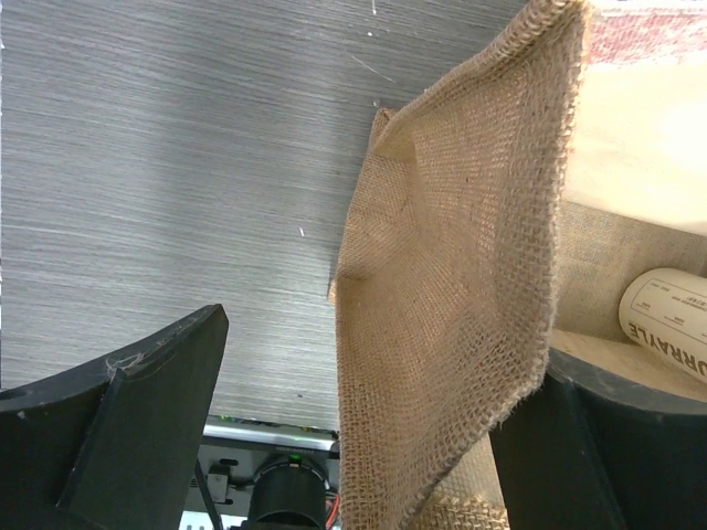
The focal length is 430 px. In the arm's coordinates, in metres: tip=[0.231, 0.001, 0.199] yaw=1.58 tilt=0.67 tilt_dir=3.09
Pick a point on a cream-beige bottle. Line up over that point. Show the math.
Cream-beige bottle: pixel (669, 316)
Going straight down, the gripper lands at: (336, 237)
Gap right in the picture ≈ 0.243 m
Gap up in the picture ≈ -0.049 m
Picture right, in the arm's axes = (cos(yaw), sin(yaw)) = (cos(1.58), sin(1.58)) = (-0.009, 1.000)
Picture up, in the arm's axes = (-sin(yaw), cos(yaw)) = (-1.000, -0.009)
Move = gap right × picture right + gap up × picture up = 0.243 × (-0.009, 1.000) + (-0.049) × (-1.000, -0.009) = (0.047, 0.243) m
Goal = tip + move = (0.231, 0.001) + (0.047, 0.243) = (0.278, 0.244) m
Length of the move = √(0.047² + 0.243²) = 0.248 m
Lined up already (within 0.02 m)? 0.248 ≥ 0.02, so no
